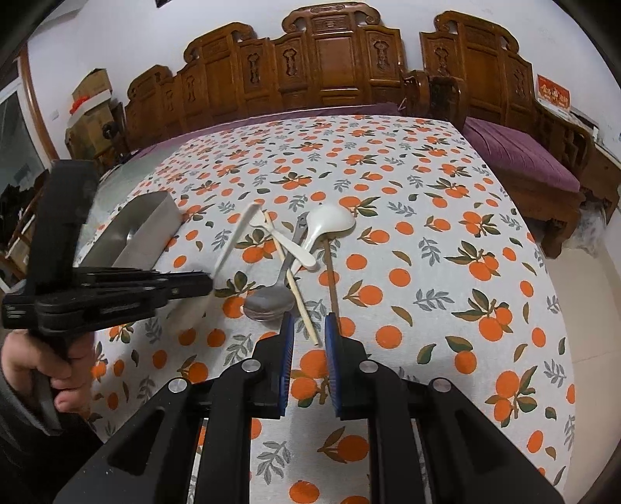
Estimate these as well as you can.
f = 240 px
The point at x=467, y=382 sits 13.9 cm from the camera.
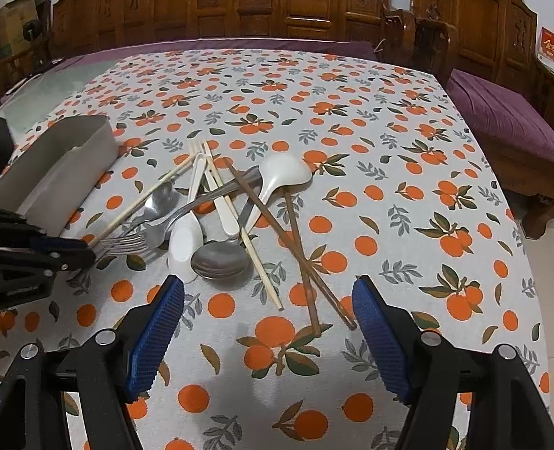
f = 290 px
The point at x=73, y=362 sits 6.1 cm from the camera.
